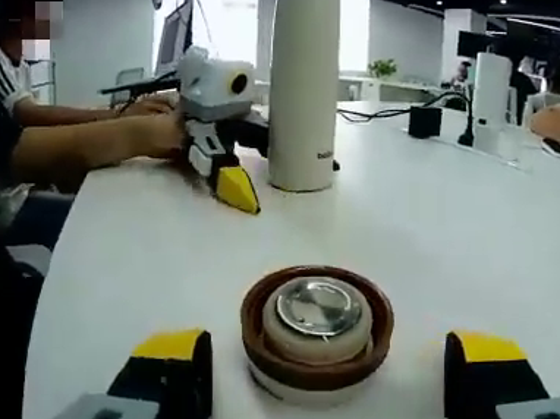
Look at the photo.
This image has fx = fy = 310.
- Would `dist(the round lid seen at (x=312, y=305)) > dist(the monitor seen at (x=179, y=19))` evaluate to true, with dist measured from the camera?
A) no
B) yes
- A
- Would the monitor need a longer hook than the round lid to pull it in to the camera?
A) no
B) yes
- B
- Pick the item nearer the photo's right edge: the monitor or the round lid?
A) the monitor
B) the round lid
- B
- When pixel columns are numbered from the right, which object has the smaller column index, the round lid or the monitor?
A) the monitor
B) the round lid
- B
